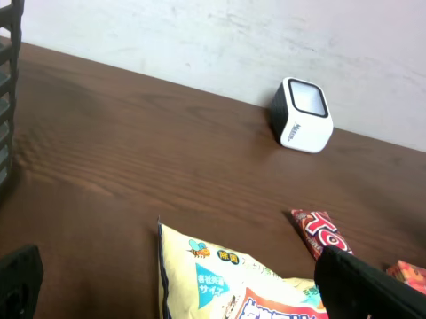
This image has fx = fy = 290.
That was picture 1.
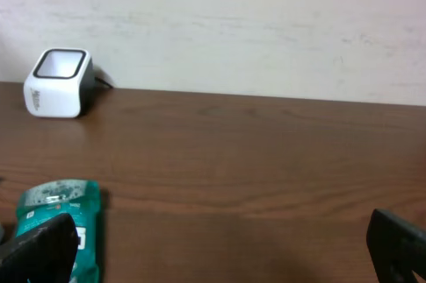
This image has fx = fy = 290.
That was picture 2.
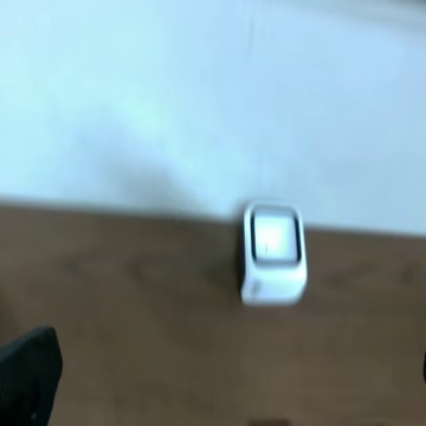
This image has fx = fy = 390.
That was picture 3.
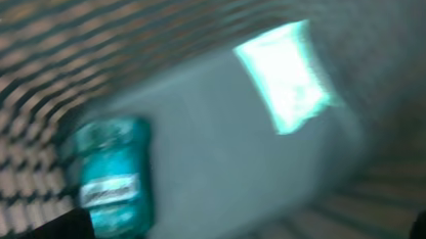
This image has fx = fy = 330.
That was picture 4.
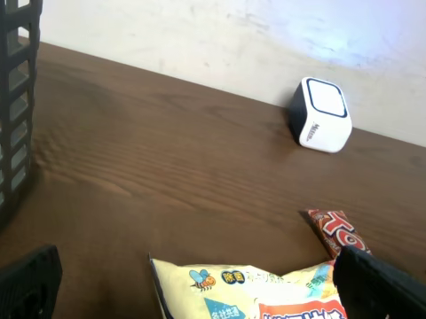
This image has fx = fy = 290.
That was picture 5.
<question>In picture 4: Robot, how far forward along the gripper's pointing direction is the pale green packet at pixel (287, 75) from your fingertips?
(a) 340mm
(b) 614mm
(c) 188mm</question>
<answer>a</answer>
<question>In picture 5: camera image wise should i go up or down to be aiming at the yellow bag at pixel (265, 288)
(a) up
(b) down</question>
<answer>b</answer>
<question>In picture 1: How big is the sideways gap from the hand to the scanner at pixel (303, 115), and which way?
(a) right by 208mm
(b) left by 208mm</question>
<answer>a</answer>
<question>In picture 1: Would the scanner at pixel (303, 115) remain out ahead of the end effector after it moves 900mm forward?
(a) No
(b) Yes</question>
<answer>a</answer>
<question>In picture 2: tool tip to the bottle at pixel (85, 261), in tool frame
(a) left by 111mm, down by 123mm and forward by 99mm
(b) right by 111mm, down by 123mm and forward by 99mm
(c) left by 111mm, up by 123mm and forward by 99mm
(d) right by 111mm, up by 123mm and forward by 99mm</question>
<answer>a</answer>
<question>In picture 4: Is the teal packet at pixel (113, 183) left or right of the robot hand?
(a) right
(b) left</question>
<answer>b</answer>
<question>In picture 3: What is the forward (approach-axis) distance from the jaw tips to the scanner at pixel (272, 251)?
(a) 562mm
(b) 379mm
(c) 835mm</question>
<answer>b</answer>
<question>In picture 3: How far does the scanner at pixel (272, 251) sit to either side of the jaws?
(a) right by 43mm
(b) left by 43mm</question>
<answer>a</answer>
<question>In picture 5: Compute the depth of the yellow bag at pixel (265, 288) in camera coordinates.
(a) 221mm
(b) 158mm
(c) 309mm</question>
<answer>a</answer>
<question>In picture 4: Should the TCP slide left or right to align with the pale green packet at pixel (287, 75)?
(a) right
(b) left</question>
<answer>a</answer>
